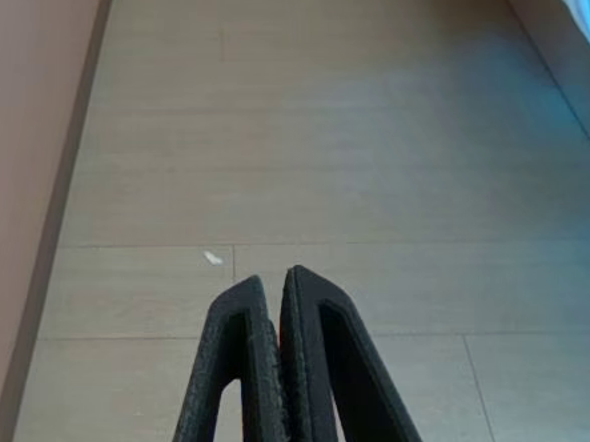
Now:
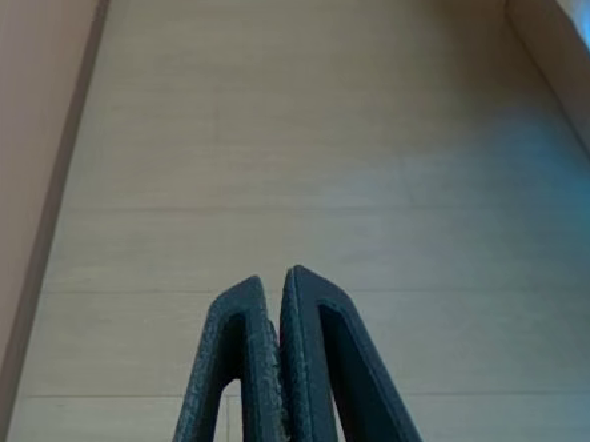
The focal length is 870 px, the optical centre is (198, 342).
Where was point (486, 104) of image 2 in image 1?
[459, 28]
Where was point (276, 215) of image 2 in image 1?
[273, 114]
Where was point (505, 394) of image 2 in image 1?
[464, 241]
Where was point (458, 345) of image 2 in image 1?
[427, 207]
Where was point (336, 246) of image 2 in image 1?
[325, 137]
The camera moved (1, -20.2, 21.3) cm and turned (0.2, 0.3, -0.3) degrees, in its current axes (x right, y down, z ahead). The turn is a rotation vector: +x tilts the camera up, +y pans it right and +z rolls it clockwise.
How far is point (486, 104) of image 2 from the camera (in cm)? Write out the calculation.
In image 1: (459, 28)
Lens distortion: small
With the camera's turn undone = (459, 28) rotated by (-0.2, -0.3, 0.3) degrees = (455, 33)
Disparity in y = 33 - 104 = -71 px
Pixels from centre = 33 - 342 = -309 px
Depth = (focal length · move down - pixels from centre · move ahead) / disparity = (870 · (-20.2) - (-309) · 21.3) / (-71) = (-17574 - (-6581.7)) / (-71) = -10992.3 / (-71) = 154.8 cm
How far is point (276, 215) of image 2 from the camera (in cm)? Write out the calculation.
In image 1: (273, 114)
Lens distortion: small
With the camera's turn undone = (273, 114) rotated by (-0.2, -0.3, 0.3) degrees = (270, 118)
Disparity in y = 118 - 215 = -97 px
Pixels from centre = 118 - 342 = -224 px
Depth = (focal length · move down - pixels from centre · move ahead) / disparity = (870 · (-20.2) - (-224) · 21.3) / (-97) = (-17574 - (-4771.2)) / (-97) = -12802.8 / (-97) = 132.0 cm
